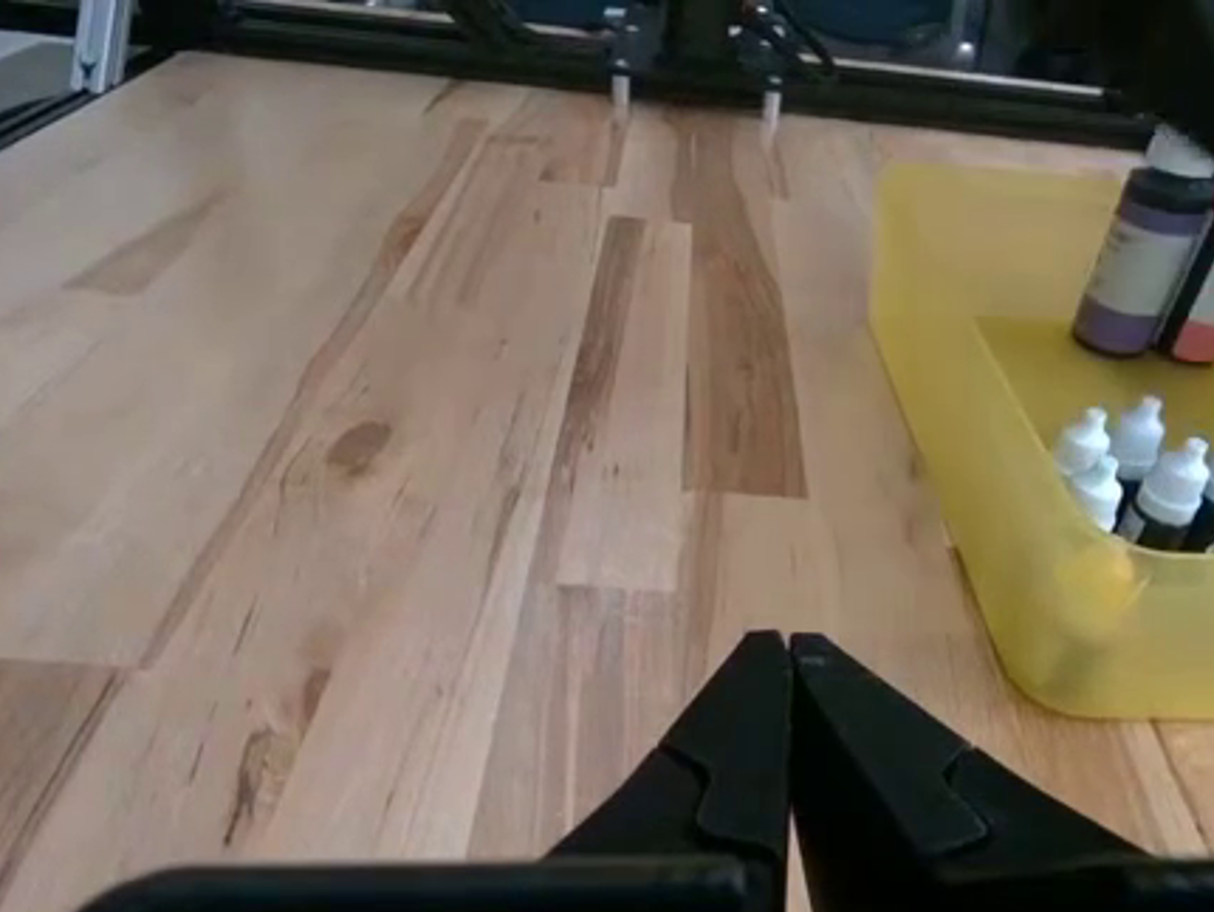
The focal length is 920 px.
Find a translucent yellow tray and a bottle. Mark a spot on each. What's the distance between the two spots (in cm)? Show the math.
Translucent yellow tray: pixel (1139, 633), depth ~ 22.6 cm
Bottle: pixel (1173, 187), depth ~ 36.8 cm
Offset across the image ~ 18.2 cm
Depth offset = 36.8 - 22.6 = 14.2 cm
Total distance = sqrt(offset across the image**2 + depth offset**2) = sqrt(18.2**2 + 14.2**2) = 23.1 cm
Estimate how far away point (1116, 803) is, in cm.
22.9
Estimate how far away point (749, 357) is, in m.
0.39
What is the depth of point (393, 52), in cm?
65.6
